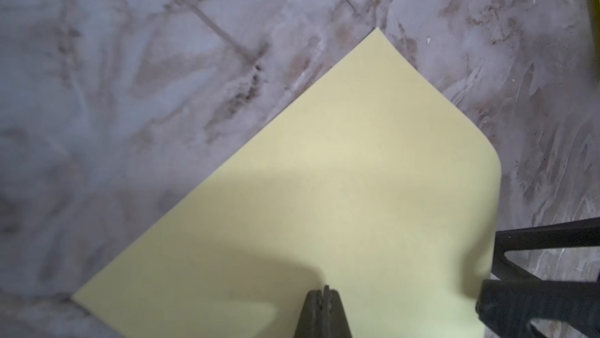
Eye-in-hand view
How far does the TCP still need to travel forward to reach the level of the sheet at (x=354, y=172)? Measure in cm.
approx. 2.9 cm
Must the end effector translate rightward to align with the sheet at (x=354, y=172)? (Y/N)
Y
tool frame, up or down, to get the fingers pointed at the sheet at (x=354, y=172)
up
